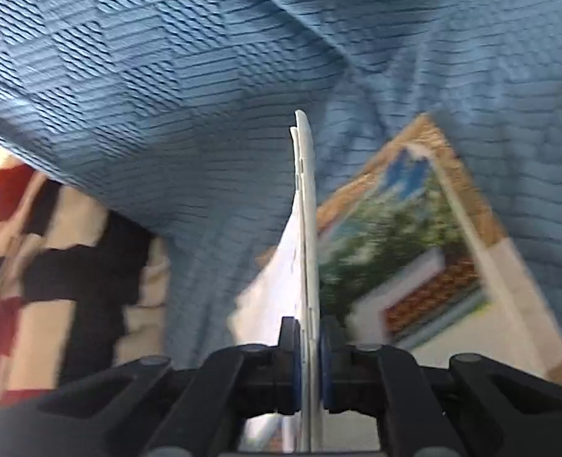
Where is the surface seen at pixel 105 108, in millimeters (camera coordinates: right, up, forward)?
(-194, 130, 465)

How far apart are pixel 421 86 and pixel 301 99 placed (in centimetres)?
14.3

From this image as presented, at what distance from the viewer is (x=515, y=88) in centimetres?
25.6

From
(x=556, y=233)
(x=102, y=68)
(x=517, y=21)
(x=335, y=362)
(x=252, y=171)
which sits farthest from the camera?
(x=252, y=171)

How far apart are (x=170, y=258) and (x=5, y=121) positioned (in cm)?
28.2

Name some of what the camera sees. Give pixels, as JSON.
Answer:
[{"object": "thin white exercise book", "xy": [306, 206]}]

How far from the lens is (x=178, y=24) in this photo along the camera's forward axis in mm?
381

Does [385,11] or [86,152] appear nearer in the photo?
[385,11]

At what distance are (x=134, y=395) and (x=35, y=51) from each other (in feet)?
1.499

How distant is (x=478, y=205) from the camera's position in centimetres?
24.9

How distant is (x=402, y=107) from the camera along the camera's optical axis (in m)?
0.347

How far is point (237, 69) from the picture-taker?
421 mm

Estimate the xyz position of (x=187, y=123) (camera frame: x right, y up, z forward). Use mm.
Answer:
(-102, 112, 479)

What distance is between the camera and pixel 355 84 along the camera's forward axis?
401 mm

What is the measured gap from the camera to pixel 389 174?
317mm

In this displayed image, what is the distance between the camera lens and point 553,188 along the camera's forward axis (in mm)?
214

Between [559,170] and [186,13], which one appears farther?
[186,13]
